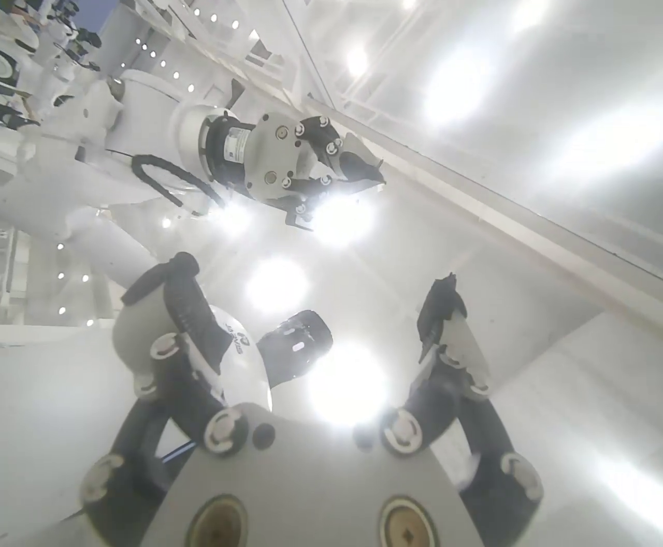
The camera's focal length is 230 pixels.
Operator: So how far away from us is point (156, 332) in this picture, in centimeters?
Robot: About 8.2 centimeters.
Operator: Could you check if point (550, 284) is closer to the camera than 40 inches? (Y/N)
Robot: N.
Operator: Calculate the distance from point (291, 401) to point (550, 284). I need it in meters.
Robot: About 3.004 meters.
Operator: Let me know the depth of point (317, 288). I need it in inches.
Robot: About 132.5 inches.
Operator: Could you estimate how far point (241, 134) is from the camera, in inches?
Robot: About 8.8 inches.
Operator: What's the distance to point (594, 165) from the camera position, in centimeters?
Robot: About 179.0 centimeters.
